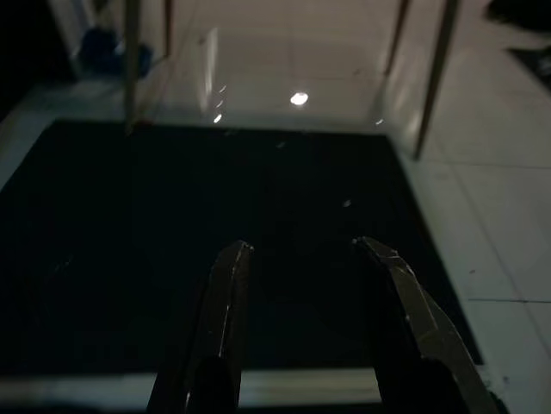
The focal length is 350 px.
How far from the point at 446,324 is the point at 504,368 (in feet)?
3.272

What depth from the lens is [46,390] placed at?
748 mm

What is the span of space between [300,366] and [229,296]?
0.818m

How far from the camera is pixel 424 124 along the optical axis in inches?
49.42

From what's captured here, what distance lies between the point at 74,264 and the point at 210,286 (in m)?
1.002

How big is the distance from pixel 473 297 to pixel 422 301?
1.041 meters

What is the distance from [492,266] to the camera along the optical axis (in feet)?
3.406

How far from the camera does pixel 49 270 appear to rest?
2.979 feet

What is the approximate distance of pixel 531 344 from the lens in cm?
89.1

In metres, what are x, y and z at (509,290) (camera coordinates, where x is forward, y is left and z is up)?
(0.989, -0.648, -0.238)

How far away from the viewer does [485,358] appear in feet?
2.811

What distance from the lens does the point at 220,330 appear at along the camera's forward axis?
0.071 meters

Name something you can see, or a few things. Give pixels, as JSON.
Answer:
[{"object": "black mat", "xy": [173, 224]}]

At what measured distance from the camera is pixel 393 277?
81mm

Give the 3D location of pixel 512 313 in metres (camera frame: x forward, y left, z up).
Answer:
(0.942, -0.627, -0.289)
